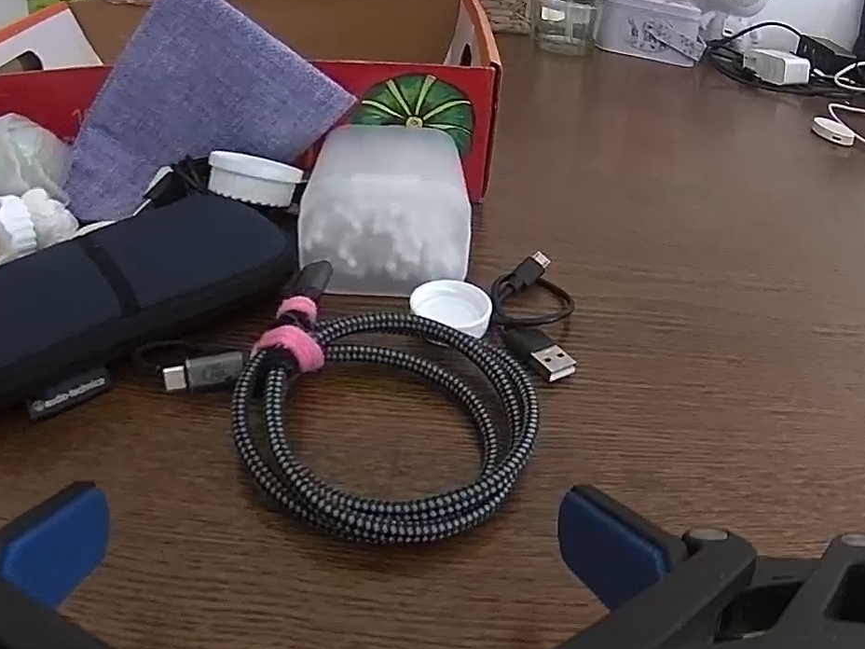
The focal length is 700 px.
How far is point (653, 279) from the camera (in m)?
0.284
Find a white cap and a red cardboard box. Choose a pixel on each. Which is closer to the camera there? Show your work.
White cap: pixel (452, 307), depth ≈ 25.1 cm
Red cardboard box: pixel (401, 25), depth ≈ 49.2 cm
Compare the depths: 25.1 < 49.2
Closer to the camera: white cap
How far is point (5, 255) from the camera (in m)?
0.248
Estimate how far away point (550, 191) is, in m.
0.350
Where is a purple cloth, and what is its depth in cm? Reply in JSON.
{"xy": [205, 90], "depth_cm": 30.1}
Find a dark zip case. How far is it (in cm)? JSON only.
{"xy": [102, 305], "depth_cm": 22.4}
